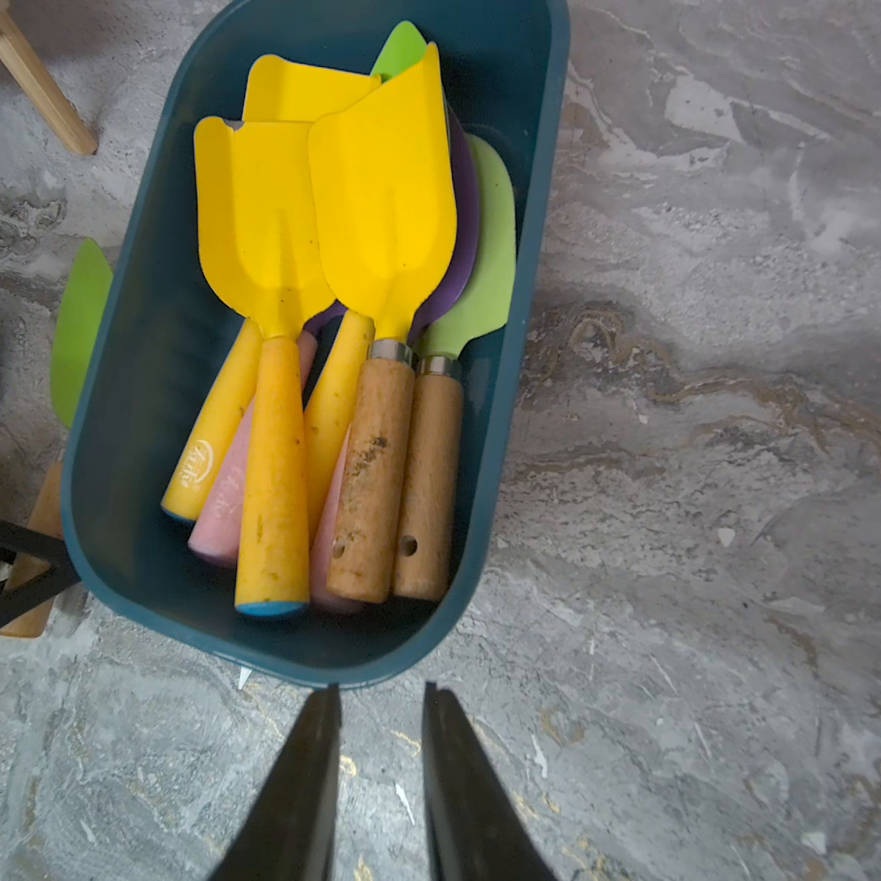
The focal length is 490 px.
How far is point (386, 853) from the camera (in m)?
0.19
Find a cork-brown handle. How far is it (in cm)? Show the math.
Pixel: (435, 429)
Opposite edges: (419, 598), (437, 373)
Size in the image = sqrt((437 - 419)^2 + (598 - 373)^2) = 226 px
Real size: about 7.8 cm
Distance from the camera = focal length * real size / size in the image = 490 * 7.8 / 226 = 16.9 cm
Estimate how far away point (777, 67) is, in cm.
19.7
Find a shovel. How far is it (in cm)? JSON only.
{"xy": [259, 255], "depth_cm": 21.6}
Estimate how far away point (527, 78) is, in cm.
19.8
